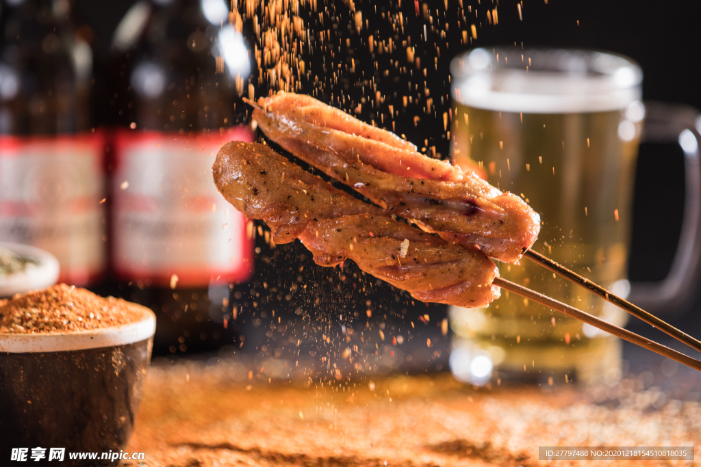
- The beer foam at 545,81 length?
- 8.9 cm.
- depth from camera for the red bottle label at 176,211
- 59.8 cm.
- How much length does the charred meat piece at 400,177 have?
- 10.1 cm.
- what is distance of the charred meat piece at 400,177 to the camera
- 38.5 cm.
